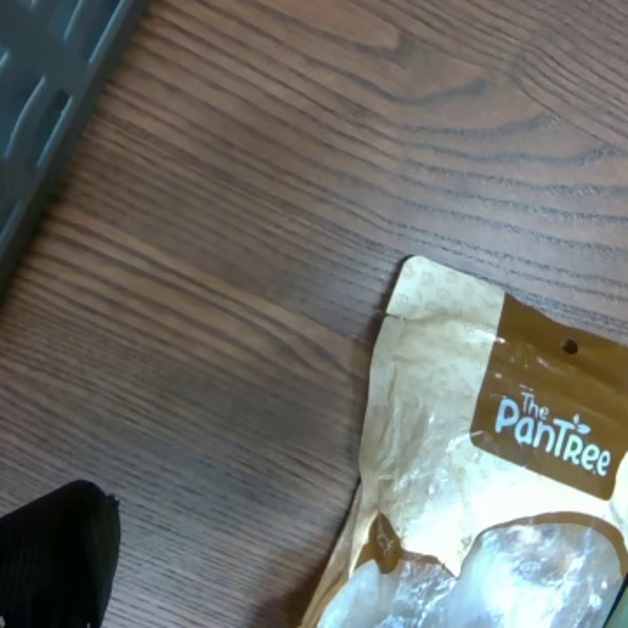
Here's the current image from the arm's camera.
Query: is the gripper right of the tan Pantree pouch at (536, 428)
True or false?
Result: False.
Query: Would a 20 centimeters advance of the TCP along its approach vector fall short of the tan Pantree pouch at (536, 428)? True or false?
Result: False.
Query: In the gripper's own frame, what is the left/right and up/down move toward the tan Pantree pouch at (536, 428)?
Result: Right by 6.0 centimeters, down by 6.0 centimeters.
